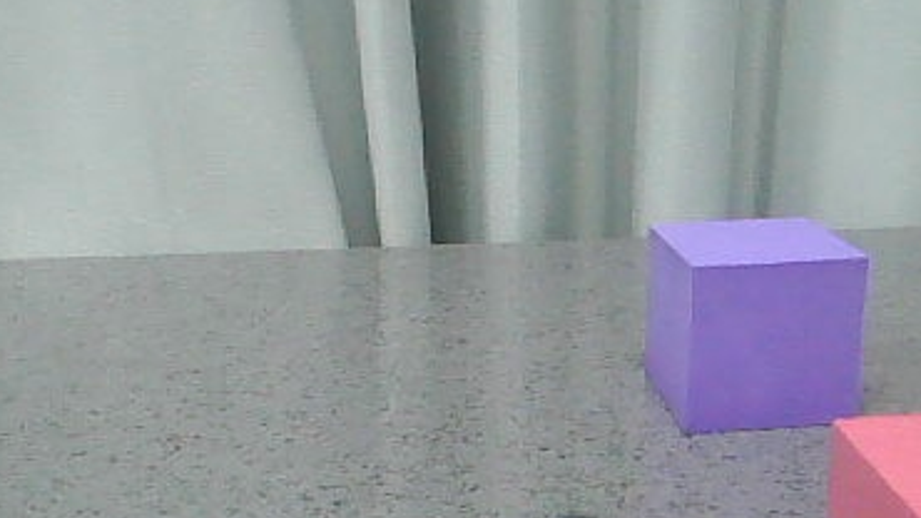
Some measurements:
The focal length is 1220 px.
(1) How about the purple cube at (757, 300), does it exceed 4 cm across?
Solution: Yes
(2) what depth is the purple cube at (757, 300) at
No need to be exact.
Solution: It's 16 in away.
